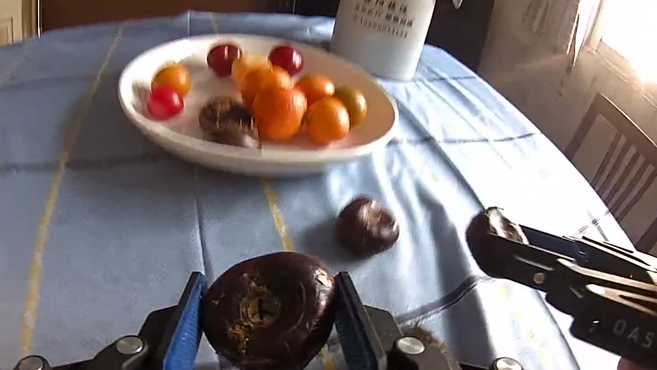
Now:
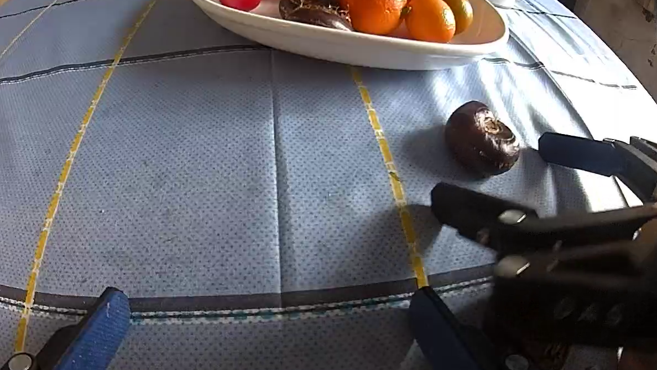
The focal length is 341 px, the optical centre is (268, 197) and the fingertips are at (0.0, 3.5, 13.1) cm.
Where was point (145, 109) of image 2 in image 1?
[93, 217]
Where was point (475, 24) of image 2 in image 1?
[368, 116]
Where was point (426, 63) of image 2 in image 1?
[322, 167]
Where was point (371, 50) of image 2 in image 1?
[275, 165]
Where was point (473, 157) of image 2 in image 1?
[358, 244]
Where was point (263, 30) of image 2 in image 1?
[186, 148]
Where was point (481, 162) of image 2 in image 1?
[365, 246]
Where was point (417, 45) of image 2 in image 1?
[314, 155]
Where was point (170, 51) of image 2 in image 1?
[108, 157]
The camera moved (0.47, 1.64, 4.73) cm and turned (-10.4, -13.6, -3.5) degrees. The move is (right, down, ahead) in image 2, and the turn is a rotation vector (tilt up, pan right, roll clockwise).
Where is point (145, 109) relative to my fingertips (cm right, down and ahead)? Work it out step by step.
Same point in image 1: (93, 217)
Lens distortion: too large to triangulate
Depth ≈ 17.2 cm
Right of the camera ≈ -6.7 cm
Down from the camera ≈ -4.8 cm
From the fingertips = (right, down, depth) - fingertips = (-6.7, -4.8, 17.2) - (0.0, 3.5, 13.1) = (-6.7, -8.3, 4.1) cm
Between the fingers? no
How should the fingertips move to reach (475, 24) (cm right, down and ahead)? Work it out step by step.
Same point in image 1: (368, 116)
Lens distortion: too large to triangulate
Depth ≈ 21.5 cm
Right of the camera ≈ 17.0 cm
Down from the camera ≈ -14.2 cm
From the fingertips = (right, down, depth) - fingertips = (17.0, -14.2, 21.5) - (0.0, 3.5, 13.1) = (17.0, -17.7, 8.4) cm
Between the fingers? no
